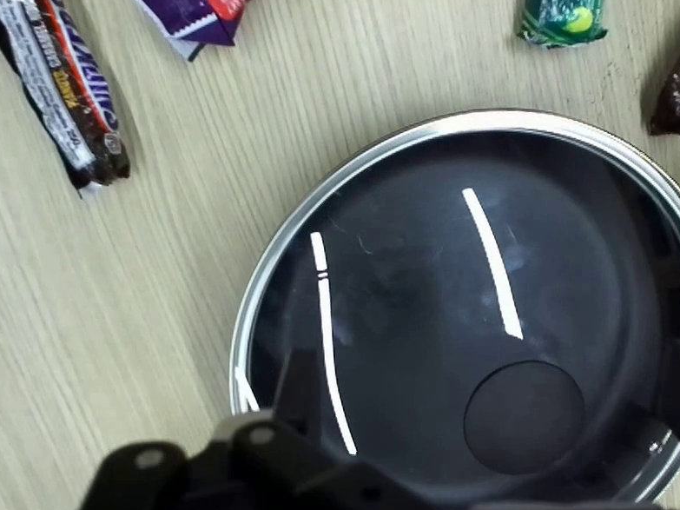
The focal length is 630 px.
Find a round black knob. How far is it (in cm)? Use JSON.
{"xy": [524, 416], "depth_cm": 29.3}
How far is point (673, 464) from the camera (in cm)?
38.5
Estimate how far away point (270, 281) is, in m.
0.34
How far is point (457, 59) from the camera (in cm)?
36.0
